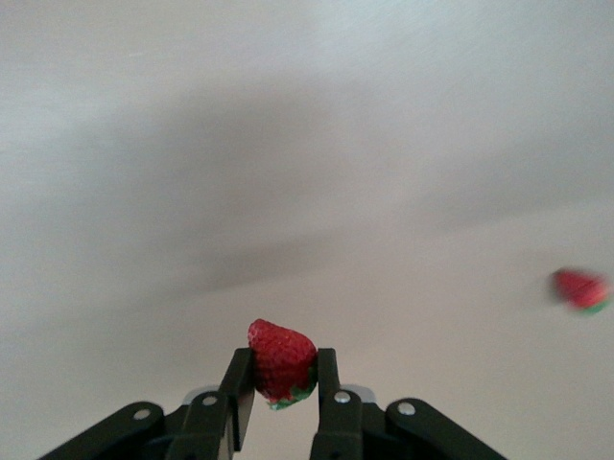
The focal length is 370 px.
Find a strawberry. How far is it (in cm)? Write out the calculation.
Position in the image: (284, 354)
Edges: (279, 326), (292, 404)
Span in pixels = √((292 - 279)² + (404 - 326)²) = 79 px
Real span ≈ 3.2 cm
Distance from the camera = focal length · real span / span in pixels = 370 · 3.2 / 79 = 15.0 cm
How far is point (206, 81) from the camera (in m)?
0.250
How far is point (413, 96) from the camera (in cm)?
25.2
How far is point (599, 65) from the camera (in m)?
0.242
